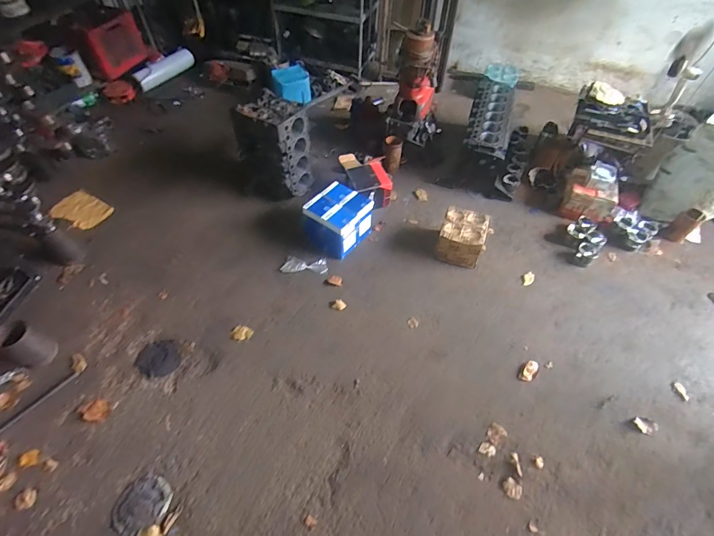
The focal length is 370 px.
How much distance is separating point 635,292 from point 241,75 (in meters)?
2.69

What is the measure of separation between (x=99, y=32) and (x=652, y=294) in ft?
10.55

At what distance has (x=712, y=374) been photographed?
1.52m

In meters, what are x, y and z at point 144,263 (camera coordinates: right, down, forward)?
(-1.049, -0.025, 1.818)

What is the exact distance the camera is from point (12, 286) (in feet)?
5.45

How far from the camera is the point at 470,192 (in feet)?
6.81

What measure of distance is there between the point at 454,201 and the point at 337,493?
154.4 centimetres

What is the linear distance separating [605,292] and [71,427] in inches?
89.97

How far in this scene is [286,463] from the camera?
129.5 cm

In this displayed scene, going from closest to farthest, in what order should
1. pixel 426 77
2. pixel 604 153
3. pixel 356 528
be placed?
pixel 356 528 < pixel 426 77 < pixel 604 153

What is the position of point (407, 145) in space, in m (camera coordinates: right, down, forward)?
(0.292, -0.709, 2.136)

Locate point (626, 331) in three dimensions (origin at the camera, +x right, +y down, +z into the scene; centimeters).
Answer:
(118.1, 27.6, 161.2)

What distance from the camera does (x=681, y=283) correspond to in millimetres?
1775

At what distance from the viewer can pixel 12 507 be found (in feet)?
3.93

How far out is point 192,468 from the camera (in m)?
1.28

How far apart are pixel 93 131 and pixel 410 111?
1.89 metres

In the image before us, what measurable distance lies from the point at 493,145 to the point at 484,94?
1.627ft

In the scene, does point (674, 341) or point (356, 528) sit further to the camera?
point (674, 341)

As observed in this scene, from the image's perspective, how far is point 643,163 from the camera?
88.96 inches

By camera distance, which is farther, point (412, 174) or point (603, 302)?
point (412, 174)

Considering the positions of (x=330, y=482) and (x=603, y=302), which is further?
(x=603, y=302)

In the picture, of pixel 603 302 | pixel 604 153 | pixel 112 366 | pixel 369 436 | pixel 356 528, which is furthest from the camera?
pixel 604 153

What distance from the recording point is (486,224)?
1.74m
